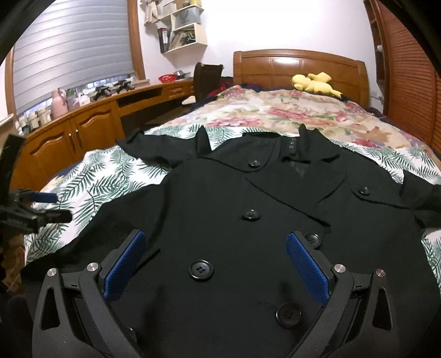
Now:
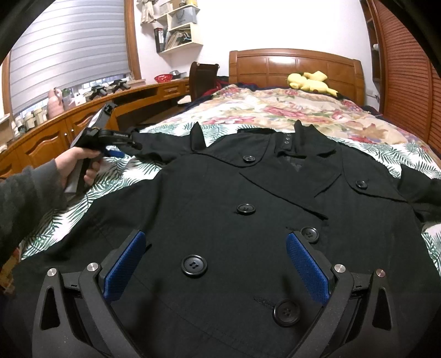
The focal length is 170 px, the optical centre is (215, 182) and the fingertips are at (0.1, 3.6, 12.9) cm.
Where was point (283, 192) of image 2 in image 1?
[287, 198]
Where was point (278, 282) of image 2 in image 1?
[281, 287]
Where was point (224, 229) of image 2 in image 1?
[230, 234]
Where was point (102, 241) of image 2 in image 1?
[111, 246]
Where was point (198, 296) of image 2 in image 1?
[205, 299]
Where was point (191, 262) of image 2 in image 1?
[198, 267]
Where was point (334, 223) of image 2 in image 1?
[336, 230]
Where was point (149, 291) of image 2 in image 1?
[158, 294]
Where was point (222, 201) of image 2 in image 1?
[228, 207]
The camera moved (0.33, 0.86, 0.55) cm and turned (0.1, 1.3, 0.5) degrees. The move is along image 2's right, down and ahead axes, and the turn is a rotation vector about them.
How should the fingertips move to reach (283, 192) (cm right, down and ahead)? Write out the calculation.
Same point in image 1: (287, 198)
Lens distortion: small
With the camera's turn undone = (287, 198) rotated by (-0.1, -1.3, -0.5) degrees = (283, 198)
Shift in y = 198 − 192 = 6 px, too small to triangulate
Depth ≈ 23.3 cm
Right of the camera ≈ 9.8 cm
Down from the camera ≈ 1.5 cm
From the fingertips = (right, down, depth) − fingertips = (9.8, 1.5, 23.3) − (0.1, 3.6, 12.9) = (9.7, -2.1, 10.4) cm
Between the fingers? no
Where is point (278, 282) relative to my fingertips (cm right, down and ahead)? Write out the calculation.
Same point in image 1: (281, 287)
Lens distortion: too large to triangulate
Depth ≈ 11.9 cm
Right of the camera ≈ 5.3 cm
Down from the camera ≈ 8.5 cm
From the fingertips = (right, down, depth) − fingertips = (5.3, 8.5, 11.9) − (0.1, 3.6, 12.9) = (5.2, 4.9, -1.0) cm
Between the fingers? no
